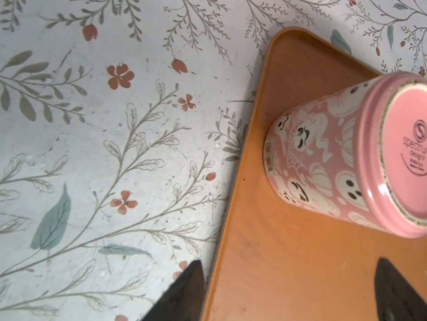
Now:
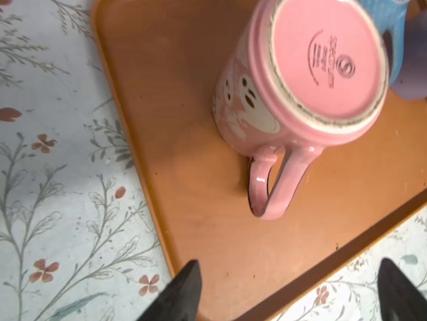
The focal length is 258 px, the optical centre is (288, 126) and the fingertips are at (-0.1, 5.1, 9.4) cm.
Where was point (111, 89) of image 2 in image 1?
[254, 96]
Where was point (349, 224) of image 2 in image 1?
out of view
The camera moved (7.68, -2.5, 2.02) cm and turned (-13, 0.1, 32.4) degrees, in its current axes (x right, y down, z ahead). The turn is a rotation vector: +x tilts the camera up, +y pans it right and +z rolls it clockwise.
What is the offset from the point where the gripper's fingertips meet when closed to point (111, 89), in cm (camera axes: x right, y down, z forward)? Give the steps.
In image 1: (254, 96)
Lens distortion: small
With the camera's turn undone = (254, 96) rotated by (13, -0.1, -32.4) degrees = (224, 62)
Parallax in x = 224 - 111 = 113 px
Pixels from centre = 224 - 288 = -64 px
Depth = (focal length * move right - pixels from centre * move ahead) / parallax = (258 * 7.68 - (-64) * 2.02) / 113 = (1981.44 - (-129.28)) / 113 = 2110.72 / 113 = 18.7 cm
Right of the camera: about -12.9 cm
Down from the camera: about -2.5 cm
Offset = (right, down, depth) - fingertips = (-12.9, -2.5, 18.7) - (-0.1, 5.1, 9.4) = (-12.8, -7.6, 9.3) cm
Between the fingers? no
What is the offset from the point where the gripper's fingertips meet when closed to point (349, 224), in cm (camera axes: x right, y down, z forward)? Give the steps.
In image 1: out of view, so can't triangulate
Depth by eye: about 25.8 cm
Right of the camera: about 6.0 cm
Down from the camera: about 9.1 cm
Offset = (right, down, depth) - fingertips = (6.0, 9.1, 25.8) - (-0.1, 5.1, 9.4) = (6.1, 4.0, 16.4) cm
Between the fingers? no
